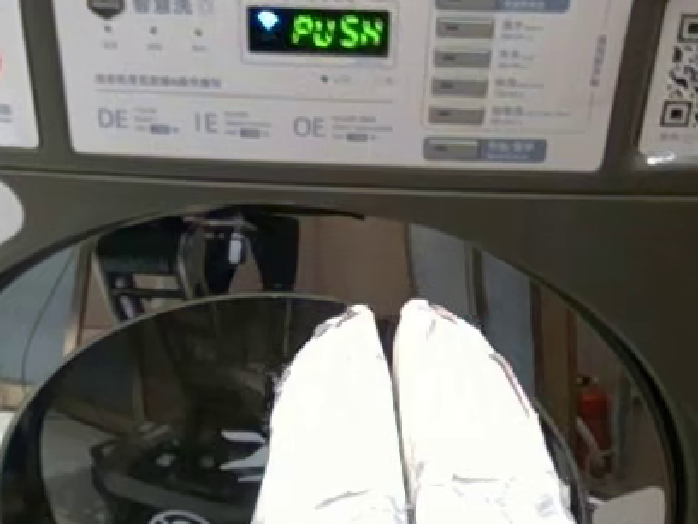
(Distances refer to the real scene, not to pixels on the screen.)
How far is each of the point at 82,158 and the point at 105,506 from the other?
282 millimetres

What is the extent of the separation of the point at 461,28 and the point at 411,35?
2.4 cm

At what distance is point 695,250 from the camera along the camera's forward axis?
25.25 inches

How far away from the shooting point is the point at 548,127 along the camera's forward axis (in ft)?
1.942

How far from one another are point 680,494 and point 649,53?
32.1 cm

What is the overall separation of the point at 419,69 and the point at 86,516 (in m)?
0.411

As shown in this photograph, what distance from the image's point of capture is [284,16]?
0.561 m

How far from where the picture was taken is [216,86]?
0.582m

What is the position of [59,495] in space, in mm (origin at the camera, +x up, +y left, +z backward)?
(-164, 204, -773)

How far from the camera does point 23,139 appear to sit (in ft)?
1.992

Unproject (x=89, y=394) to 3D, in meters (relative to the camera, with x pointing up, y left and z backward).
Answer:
(-0.087, 0.168, -0.721)

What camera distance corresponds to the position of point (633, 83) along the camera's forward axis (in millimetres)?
579

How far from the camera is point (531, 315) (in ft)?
2.206

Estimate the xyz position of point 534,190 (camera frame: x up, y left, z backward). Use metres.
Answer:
(0.036, -0.099, -0.615)

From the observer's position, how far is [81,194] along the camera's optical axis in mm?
625

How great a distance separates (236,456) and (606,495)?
249mm

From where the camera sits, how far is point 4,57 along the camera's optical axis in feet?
1.909
